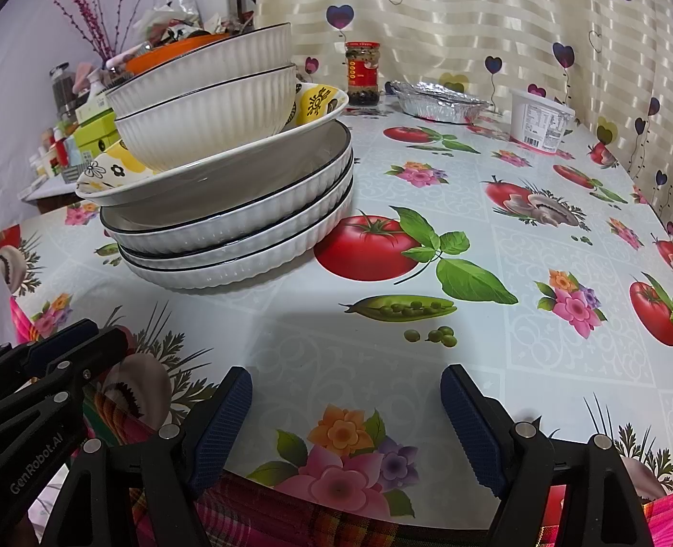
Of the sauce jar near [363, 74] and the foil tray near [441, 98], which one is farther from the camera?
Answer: The sauce jar
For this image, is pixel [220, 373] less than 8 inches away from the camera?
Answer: Yes
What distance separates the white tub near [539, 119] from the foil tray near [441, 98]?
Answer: 6.3 inches
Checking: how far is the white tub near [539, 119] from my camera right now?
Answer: 12.9 inches
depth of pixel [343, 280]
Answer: 6.5 inches
